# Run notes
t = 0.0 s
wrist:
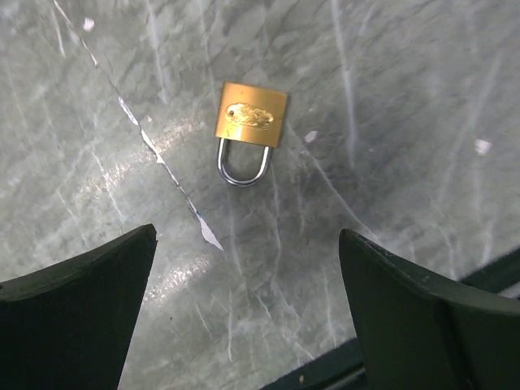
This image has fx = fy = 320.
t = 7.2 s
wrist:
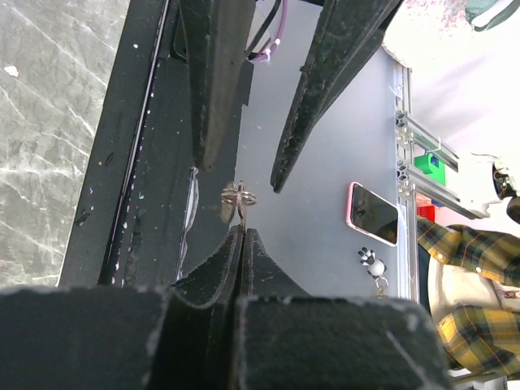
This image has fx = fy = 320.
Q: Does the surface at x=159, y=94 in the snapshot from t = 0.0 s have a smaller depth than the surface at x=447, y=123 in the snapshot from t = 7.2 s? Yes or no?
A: Yes.
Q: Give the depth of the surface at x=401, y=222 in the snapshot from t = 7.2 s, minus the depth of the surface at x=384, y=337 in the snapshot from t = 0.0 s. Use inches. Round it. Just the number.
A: 21
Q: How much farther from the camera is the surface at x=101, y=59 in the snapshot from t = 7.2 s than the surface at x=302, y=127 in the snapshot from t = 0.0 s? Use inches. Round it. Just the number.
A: 5
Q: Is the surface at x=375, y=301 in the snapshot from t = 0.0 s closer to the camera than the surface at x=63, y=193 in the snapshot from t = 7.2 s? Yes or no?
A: Yes.
